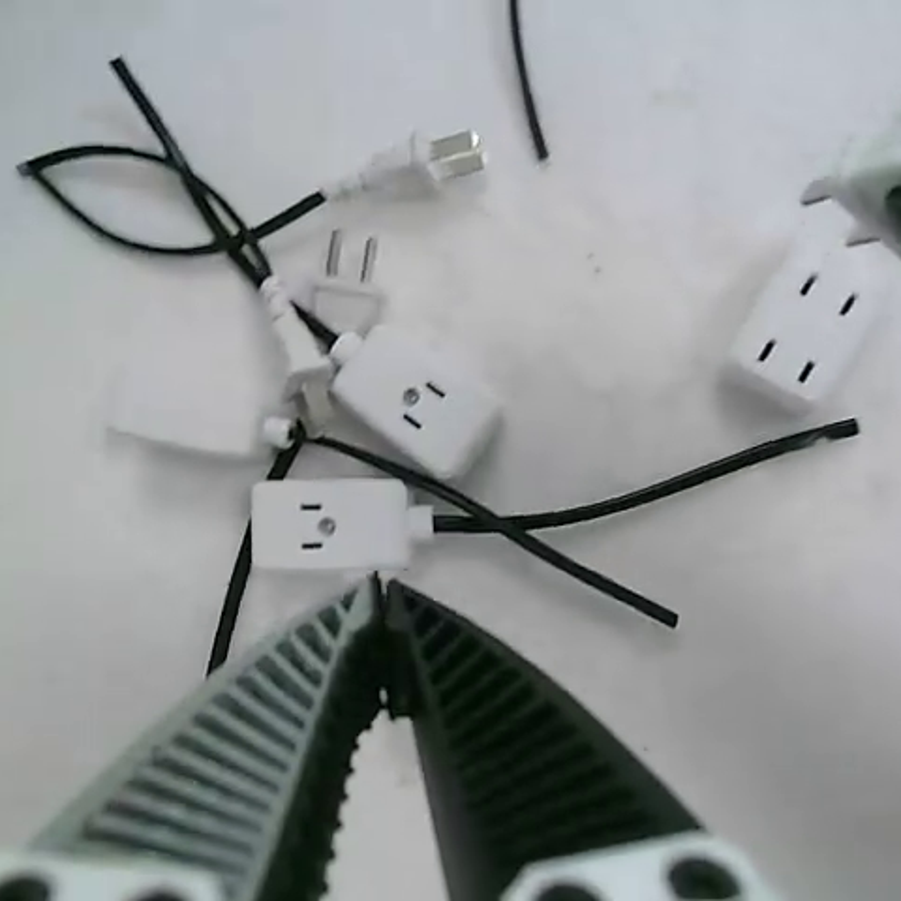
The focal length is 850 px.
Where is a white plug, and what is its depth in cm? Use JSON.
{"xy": [327, 524], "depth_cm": 24.8}
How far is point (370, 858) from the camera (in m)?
0.259
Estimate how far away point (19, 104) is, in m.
0.277
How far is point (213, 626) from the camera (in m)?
0.269
